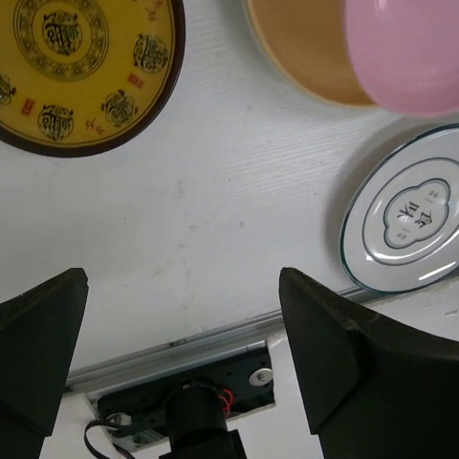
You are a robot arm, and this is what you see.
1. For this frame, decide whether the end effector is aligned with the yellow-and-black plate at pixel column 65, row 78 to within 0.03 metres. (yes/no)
no
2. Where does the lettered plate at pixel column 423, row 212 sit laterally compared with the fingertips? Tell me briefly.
It's 0.233 metres right.
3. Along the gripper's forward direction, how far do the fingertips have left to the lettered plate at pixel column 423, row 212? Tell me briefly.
0.167 metres along the approach axis.
